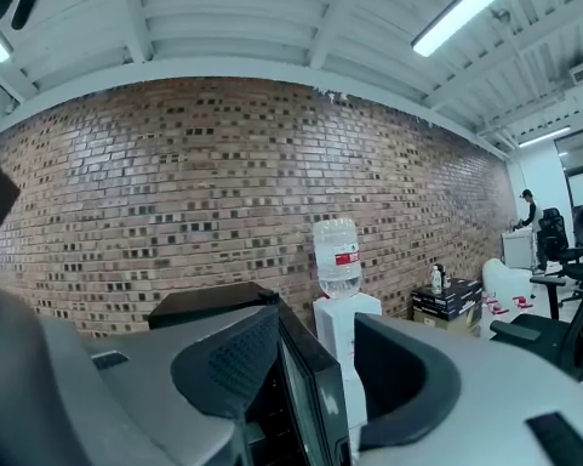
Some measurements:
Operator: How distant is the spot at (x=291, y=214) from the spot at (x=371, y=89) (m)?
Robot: 1.60
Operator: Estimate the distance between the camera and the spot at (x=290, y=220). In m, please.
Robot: 1.15
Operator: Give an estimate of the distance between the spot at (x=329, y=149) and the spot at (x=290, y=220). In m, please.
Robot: 0.62
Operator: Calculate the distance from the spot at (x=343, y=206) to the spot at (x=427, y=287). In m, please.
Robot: 0.99
